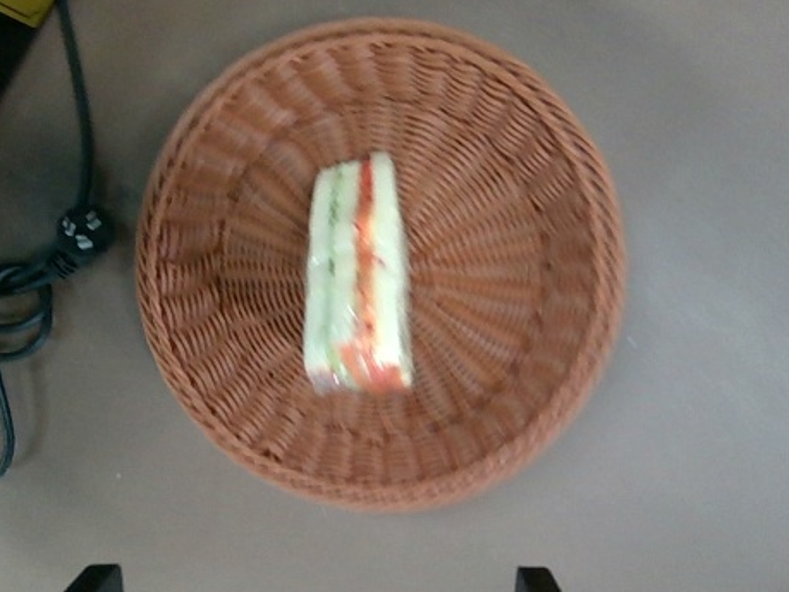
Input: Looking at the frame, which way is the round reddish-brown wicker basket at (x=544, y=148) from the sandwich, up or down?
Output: up
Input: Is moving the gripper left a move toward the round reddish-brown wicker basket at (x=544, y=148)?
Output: no
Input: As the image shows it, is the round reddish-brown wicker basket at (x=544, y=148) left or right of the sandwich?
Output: right
